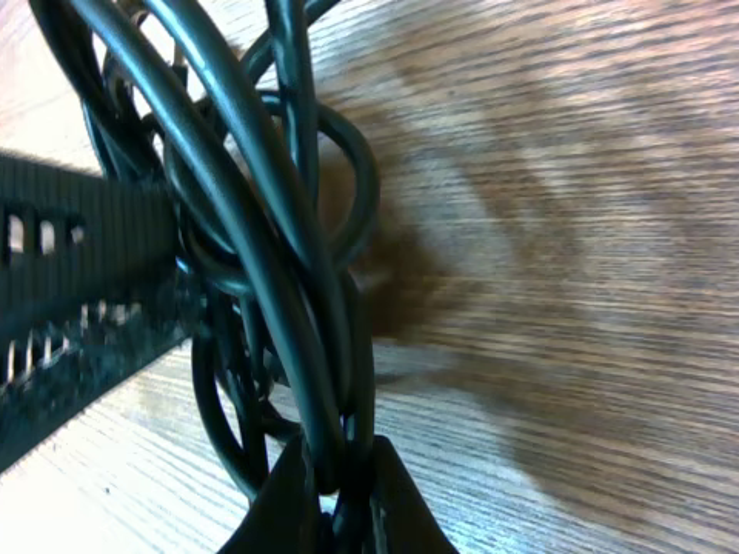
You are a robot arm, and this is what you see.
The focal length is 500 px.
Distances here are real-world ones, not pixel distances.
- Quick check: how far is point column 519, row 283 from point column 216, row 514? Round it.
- 0.15 m
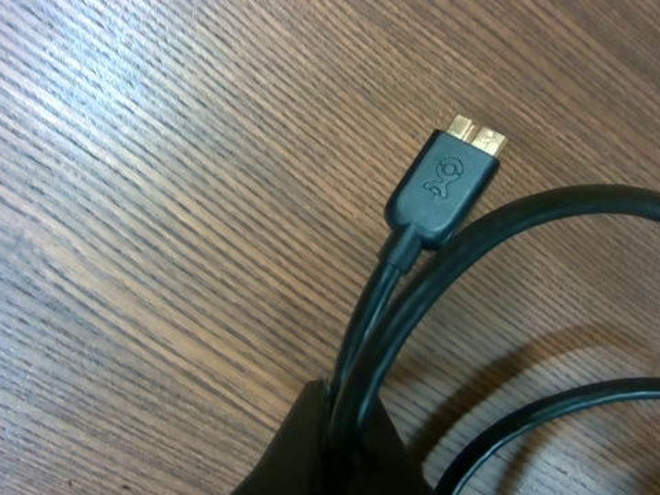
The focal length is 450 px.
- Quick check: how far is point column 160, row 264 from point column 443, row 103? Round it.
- 0.08 m
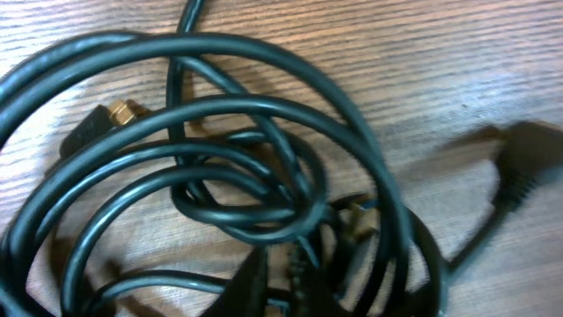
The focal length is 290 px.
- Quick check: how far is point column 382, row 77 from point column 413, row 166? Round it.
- 0.04 m
